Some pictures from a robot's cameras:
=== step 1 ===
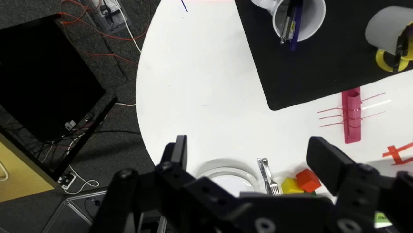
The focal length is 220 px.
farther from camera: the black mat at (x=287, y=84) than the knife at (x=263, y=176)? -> no
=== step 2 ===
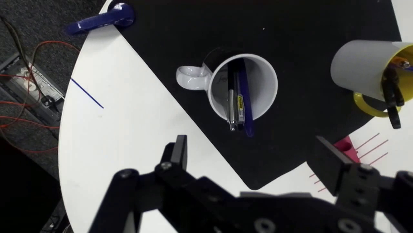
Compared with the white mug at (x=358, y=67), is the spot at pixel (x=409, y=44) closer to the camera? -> yes
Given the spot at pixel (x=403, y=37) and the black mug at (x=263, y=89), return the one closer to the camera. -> black mug at (x=263, y=89)
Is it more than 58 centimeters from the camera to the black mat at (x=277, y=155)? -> no
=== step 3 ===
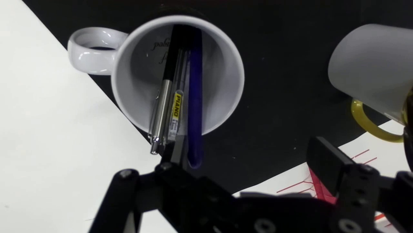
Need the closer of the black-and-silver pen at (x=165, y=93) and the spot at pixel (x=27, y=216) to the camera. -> black-and-silver pen at (x=165, y=93)
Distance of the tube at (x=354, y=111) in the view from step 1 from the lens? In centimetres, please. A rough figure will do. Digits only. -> 57
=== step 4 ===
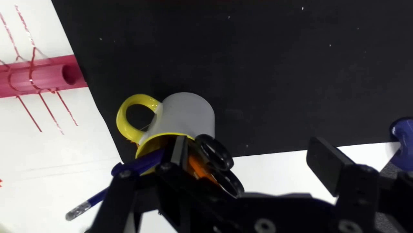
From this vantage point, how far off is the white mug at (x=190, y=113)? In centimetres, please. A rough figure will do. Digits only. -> 25
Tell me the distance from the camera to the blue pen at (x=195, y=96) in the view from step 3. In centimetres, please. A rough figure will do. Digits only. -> 17
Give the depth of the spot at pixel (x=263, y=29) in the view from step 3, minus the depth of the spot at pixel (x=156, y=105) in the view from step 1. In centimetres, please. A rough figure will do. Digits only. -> -40
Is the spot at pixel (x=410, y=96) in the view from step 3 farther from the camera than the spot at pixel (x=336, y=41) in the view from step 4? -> no
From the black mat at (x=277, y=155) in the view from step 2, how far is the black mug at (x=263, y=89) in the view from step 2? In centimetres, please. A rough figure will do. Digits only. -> 19
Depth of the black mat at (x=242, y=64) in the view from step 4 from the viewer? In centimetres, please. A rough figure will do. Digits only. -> 27
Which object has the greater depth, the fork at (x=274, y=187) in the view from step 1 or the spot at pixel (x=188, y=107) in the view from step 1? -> fork at (x=274, y=187) in the view from step 1
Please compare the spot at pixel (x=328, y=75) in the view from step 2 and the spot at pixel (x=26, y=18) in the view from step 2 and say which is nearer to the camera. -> spot at pixel (x=328, y=75) in the view from step 2
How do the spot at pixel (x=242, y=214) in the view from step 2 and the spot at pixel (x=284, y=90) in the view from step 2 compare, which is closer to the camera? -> spot at pixel (x=242, y=214) in the view from step 2
